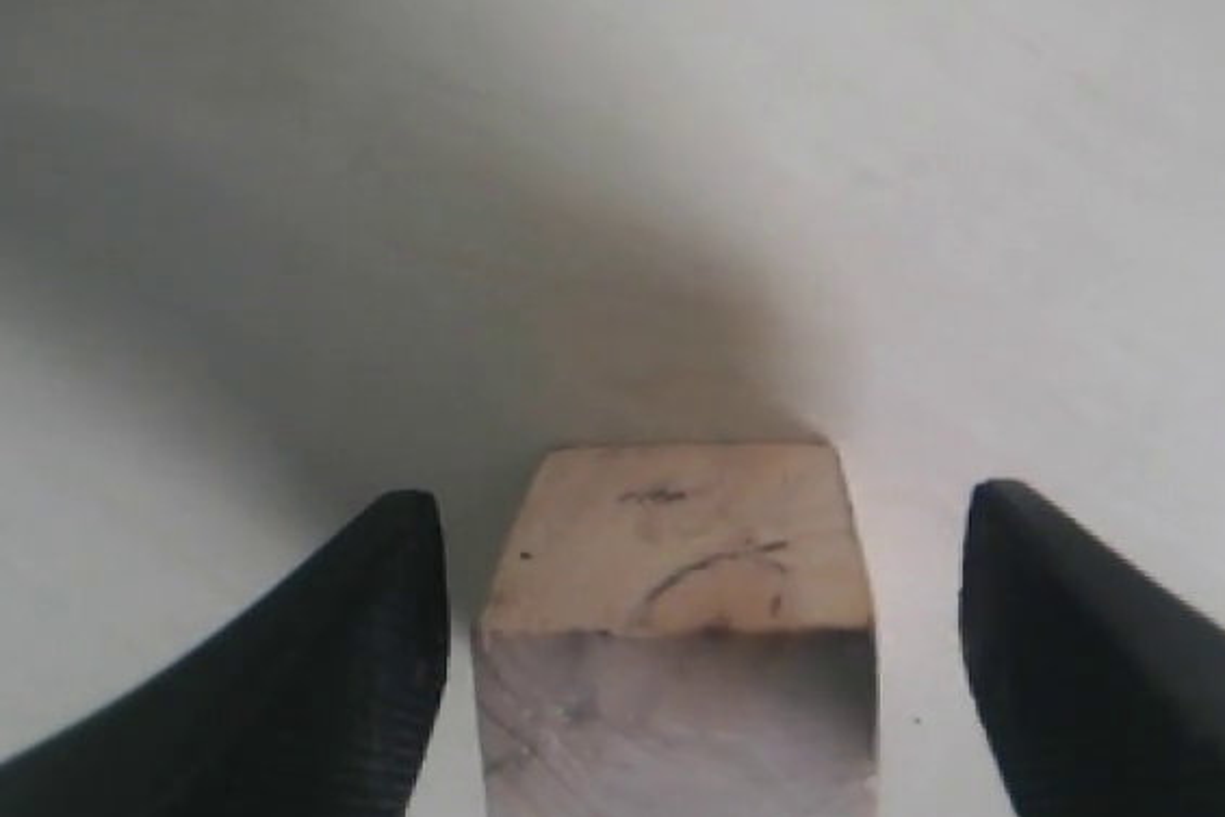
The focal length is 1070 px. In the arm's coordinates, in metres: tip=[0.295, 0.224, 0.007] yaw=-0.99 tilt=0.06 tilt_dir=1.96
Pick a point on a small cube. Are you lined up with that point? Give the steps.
Small cube: at (677, 603)
Where the gripper would land: (703, 569)
Offset right in the image ≈ -0.003 m
Offset up in the image ≈ 0.005 m (measured parallel to the ground, though from here the point appears below the landing spot)
Image right, in the arm's axes = (cos(yaw), sin(yaw)) = (cos(-0.99), sin(-0.99)) = (0.549, -0.836)
Image up, in the arm's axes = (-sin(yaw), cos(yaw)) = (0.836, 0.549)
Move = offset right × image right + offset up × image up = -0.003 × (0.549, -0.836) + 0.005 × (0.836, 0.549) = (0.003, 0.005) m
Goal = tip + move = (0.295, 0.224) + (0.003, 0.005) = (0.298, 0.229) m
Distance to move = √(0.003² + 0.005²) = 0.006 m
Lined up (within 0.02 m)? 0.006 < 0.02, so yes
